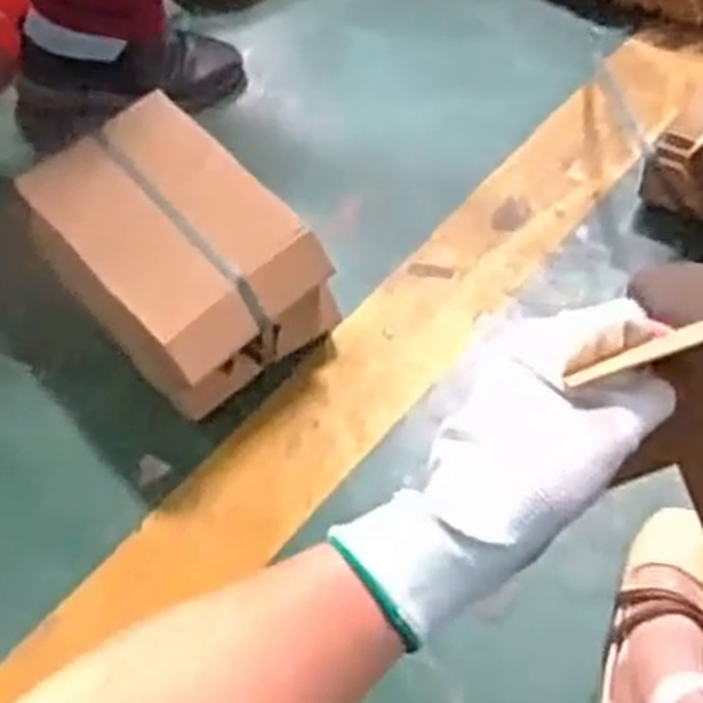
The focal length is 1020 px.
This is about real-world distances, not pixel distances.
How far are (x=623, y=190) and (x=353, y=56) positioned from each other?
1.130ft

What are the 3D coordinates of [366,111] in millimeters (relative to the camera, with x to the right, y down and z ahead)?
(17, -270, 1135)

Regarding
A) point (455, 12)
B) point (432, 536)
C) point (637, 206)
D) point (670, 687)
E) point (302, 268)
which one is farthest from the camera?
point (455, 12)

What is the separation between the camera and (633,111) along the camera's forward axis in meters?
1.07

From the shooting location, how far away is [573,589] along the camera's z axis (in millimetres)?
834

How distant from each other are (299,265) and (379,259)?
0.552 ft

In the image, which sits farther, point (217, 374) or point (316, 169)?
point (316, 169)

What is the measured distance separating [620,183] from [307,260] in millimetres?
368

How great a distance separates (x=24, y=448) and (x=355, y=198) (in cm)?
42.2

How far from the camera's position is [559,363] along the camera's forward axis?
15.42 inches

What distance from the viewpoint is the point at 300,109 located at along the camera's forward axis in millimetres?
1142

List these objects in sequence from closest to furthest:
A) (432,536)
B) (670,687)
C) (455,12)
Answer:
(432,536), (670,687), (455,12)

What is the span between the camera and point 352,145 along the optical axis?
1123mm

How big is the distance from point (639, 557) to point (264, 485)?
0.31 meters

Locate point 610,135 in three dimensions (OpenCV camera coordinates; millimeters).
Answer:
(272, -226, 1063)

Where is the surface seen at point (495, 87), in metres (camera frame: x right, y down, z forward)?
(0.159, -0.293, 1.120)

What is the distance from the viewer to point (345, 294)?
0.99 meters

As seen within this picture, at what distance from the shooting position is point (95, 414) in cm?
93.1

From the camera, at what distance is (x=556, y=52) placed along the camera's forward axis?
1116mm

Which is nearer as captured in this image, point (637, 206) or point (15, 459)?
point (15, 459)

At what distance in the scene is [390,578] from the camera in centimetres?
35.9

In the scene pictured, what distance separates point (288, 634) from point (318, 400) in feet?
1.89

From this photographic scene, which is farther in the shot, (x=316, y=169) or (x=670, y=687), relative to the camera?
(x=316, y=169)
